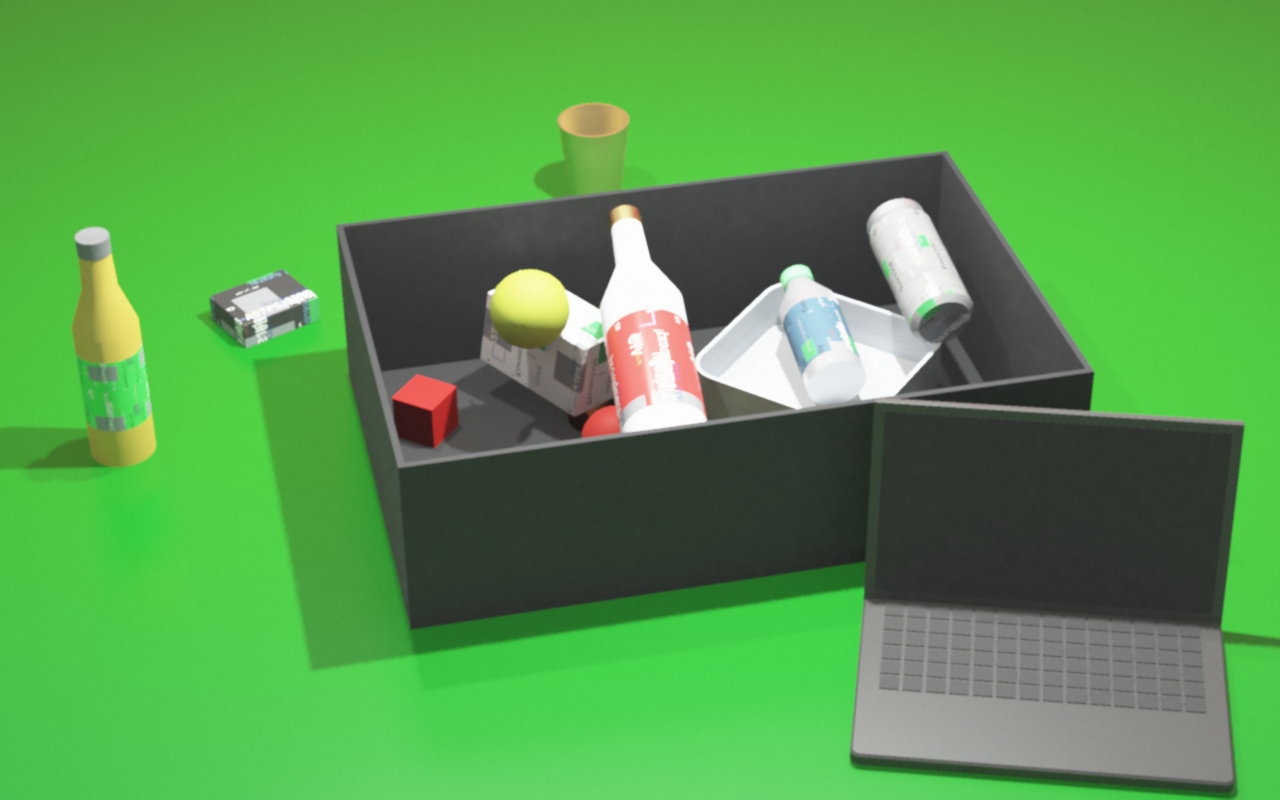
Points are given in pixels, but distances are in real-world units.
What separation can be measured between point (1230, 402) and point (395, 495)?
2.719ft

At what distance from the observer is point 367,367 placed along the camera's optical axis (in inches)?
90.55

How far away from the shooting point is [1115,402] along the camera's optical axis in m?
2.490

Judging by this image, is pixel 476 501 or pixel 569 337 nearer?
pixel 476 501

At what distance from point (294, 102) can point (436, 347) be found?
23.18 inches

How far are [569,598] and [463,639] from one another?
9.9 cm

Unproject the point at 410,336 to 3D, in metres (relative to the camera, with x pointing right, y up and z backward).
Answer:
(-0.222, 0.061, -2.525)

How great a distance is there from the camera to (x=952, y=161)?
253.3cm

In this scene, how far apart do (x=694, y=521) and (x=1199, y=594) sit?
0.428m

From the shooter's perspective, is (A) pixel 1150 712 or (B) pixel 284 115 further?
(B) pixel 284 115

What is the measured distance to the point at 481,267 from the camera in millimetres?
2500

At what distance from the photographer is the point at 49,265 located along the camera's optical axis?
8.912 feet

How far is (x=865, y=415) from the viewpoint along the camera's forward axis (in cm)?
220.0

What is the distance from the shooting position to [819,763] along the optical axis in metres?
2.076

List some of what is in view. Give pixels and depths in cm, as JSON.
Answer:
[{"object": "bottle", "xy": [110, 359], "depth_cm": 235.2}, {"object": "jar", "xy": [919, 271], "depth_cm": 241.3}]

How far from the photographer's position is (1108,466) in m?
2.153

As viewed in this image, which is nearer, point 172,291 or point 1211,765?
point 1211,765

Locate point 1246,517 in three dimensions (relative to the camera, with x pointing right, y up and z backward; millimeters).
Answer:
(544, -105, -2338)
